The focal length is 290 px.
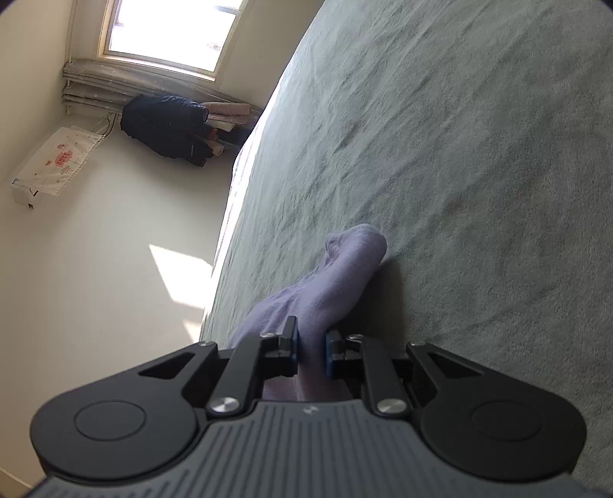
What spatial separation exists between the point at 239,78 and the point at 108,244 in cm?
179.5

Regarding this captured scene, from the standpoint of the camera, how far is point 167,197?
7.081 ft

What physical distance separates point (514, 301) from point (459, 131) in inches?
4.53

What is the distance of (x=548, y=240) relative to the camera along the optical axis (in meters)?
0.088

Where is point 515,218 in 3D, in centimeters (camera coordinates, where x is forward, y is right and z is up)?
(10.6, 9.6, 1.6)

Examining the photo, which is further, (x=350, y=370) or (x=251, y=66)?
(x=251, y=66)

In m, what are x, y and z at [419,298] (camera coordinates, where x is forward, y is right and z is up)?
(0.155, 0.064, -0.026)

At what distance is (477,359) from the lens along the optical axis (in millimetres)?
107

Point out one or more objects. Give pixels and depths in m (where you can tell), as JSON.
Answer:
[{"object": "bright window", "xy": [168, 30]}, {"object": "dark coat", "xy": [165, 122], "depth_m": 2.069}, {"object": "cream wall", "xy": [95, 268], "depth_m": 1.558}]

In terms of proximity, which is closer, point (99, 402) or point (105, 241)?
point (99, 402)

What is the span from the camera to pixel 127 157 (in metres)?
2.135

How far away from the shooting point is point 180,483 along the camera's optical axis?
33 millimetres

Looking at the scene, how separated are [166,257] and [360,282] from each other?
204.8 centimetres

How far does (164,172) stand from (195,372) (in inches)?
104.39

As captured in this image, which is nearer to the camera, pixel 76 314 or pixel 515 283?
pixel 515 283

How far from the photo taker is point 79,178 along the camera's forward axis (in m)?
1.746

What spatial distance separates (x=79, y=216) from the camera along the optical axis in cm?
163.3

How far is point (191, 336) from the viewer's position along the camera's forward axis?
1699mm
